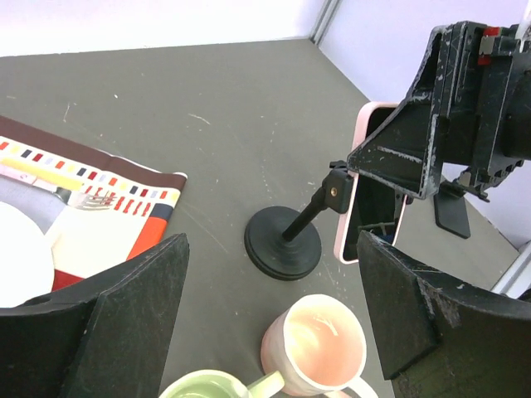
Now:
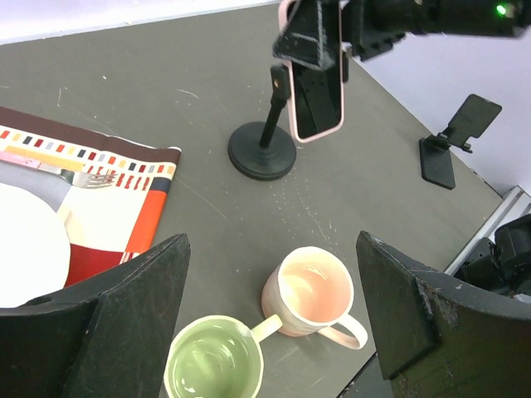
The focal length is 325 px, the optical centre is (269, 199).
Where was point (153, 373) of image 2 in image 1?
on the gripper
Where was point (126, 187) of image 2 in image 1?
[124, 212]
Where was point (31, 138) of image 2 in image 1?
[30, 151]
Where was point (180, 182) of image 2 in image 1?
[183, 211]
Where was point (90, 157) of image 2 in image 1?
[89, 177]
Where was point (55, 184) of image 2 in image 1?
[48, 203]
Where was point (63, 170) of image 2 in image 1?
[59, 188]
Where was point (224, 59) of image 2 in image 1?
[239, 88]
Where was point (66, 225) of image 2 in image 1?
[54, 248]
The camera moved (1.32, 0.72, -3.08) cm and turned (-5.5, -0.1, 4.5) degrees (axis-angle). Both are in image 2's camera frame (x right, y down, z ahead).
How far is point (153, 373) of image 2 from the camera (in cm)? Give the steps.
Match in image 1: it moves with the camera, so can't triangulate
Depth by eye ≈ 10.5 cm
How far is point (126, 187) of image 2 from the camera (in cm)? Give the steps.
Match in image 1: (124, 212)
Lens distortion: small
With the camera's turn undone = (124, 212) rotated by (5.5, 0.1, -4.5) degrees = (125, 192)
Disparity in y = 192 − 187 = 5 px, too small to triangulate
Depth by eye ≈ 44.0 cm
